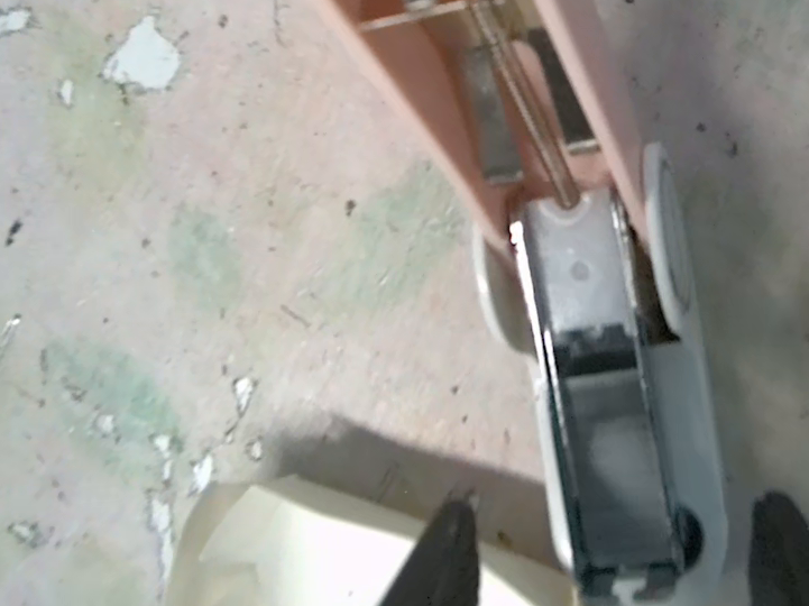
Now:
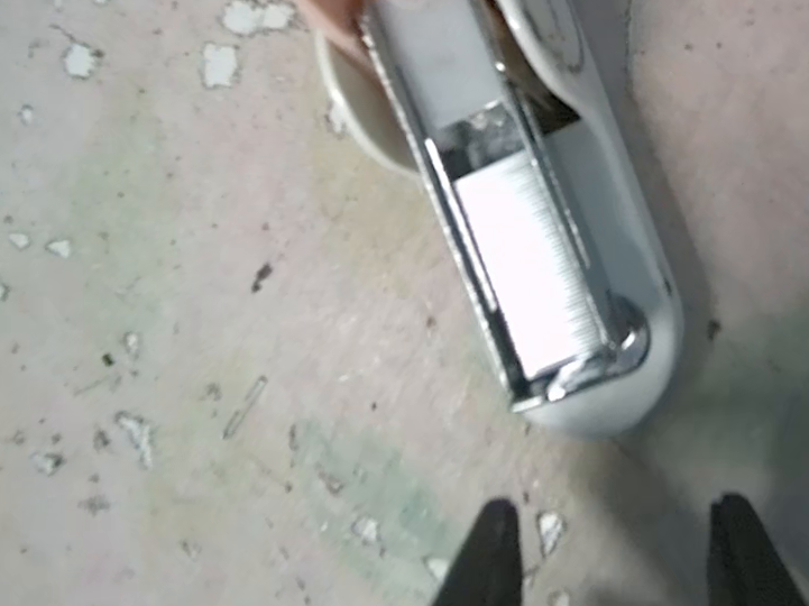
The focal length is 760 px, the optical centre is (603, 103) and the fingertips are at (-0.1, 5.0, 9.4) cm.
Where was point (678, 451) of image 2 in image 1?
[332, 306]
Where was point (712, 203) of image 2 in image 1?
[342, 112]
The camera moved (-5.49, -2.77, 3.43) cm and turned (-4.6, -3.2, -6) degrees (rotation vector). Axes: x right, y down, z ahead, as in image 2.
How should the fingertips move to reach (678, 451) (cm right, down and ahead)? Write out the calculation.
In image 1: (332, 306)
Lens distortion: small
With the camera's turn undone = (332, 306) rotated by (4.6, 3.2, 6) degrees = (367, 213)
Disparity in x = 367 − 678 = -311 px
Pixels from centre = 367 − 603 = -236 px
Depth = (focal length × move right − pixels from centre × move ahead) ÷ disparity = (760 × (-5.49) − (-236) × 3.43) ÷ (-311) = (-4172.4 − (-809.48)) ÷ (-311) = -3362.92 ÷ (-311) = 10.8 cm
Right of the camera ≈ 1.1 cm
Down from the camera ≈ 4.6 cm
Offset = (right, down, depth) − fingertips = (1.1, 4.6, 10.8) − (-0.1, 5.0, 9.4) = (1.2, -0.4, 1.4) cm
Between the fingers? maybe
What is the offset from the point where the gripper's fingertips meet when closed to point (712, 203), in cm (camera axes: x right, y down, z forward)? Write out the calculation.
In image 1: (342, 112)
Lens distortion: small
With the camera's turn undone = (342, 112) rotated by (4.6, 3.2, 6) degrees = (391, 27)
Disparity in x = 391 − 712 = -321 px
Pixels from centre = 391 − 603 = -212 px
Depth = (focal length × move right − pixels from centre × move ahead) ÷ disparity = (760 × (-5.49) − (-212) × 3.43) ÷ (-321) = (-4172.4 − (-727.16)) ÷ (-321) = -3445.24 ÷ (-321) = 10.7 cm
Right of the camera = (x − centre x) × depth ÷ focal length = (712 − 603) × 10.7 ÷ 760 = 1.5 cm
Down from the camera = (y − centre y) × depth ÷ focal length = (203 − 103) × 10.7 ÷ 760 = 1.4 cm
Offset = (right, down, depth) − fingertips = (1.5, 1.4, 10.7) − (-0.1, 5.0, 9.4) = (1.6, -3.6, 1.3) cm
Between the fingers? no
